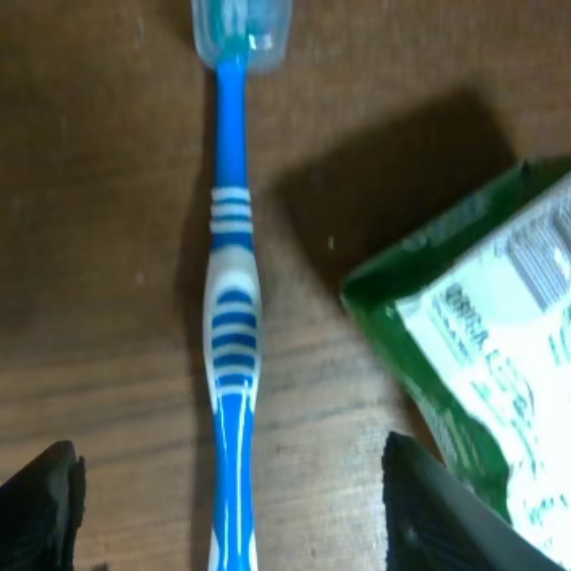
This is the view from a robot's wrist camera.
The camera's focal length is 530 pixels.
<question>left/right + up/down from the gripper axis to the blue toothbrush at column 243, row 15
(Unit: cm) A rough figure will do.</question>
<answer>You'd move 1cm right and 8cm up.</answer>
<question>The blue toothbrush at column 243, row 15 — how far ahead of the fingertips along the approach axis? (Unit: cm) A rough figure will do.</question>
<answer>5cm or so.</answer>
